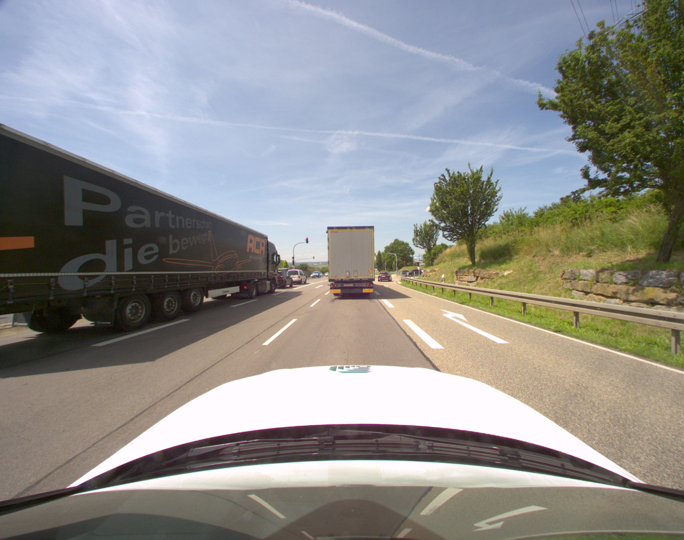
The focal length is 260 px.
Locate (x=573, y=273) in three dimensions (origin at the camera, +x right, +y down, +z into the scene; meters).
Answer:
(8.60, 0.17, 9.71)

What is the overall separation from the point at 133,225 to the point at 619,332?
40.2 feet

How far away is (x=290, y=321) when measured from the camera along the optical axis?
796 centimetres

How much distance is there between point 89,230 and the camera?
5.54 m

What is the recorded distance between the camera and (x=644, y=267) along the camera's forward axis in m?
7.08

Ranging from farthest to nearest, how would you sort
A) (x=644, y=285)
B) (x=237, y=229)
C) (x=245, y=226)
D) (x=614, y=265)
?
(x=245, y=226) → (x=237, y=229) → (x=614, y=265) → (x=644, y=285)

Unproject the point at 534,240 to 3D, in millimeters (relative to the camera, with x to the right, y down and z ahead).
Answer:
(11666, -1720, 15878)

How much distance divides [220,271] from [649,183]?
46.0ft

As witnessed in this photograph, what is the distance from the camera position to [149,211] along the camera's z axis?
23.9ft

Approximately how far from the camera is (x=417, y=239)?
30667 mm

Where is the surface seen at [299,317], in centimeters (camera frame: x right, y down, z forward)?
(-160, 162, 861)

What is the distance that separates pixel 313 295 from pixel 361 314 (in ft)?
26.0

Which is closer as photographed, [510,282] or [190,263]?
[190,263]

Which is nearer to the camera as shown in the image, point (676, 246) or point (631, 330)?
point (631, 330)

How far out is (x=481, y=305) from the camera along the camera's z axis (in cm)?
1076

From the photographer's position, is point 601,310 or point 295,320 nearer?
point 601,310

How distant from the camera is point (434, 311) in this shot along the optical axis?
31.8 ft

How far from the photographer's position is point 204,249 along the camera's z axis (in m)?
9.79

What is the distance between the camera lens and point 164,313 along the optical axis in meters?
7.78

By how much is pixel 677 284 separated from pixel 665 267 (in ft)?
1.83

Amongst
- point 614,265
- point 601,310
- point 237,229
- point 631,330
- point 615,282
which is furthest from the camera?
point 237,229

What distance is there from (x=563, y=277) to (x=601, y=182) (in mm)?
4842

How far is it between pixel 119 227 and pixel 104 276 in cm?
124
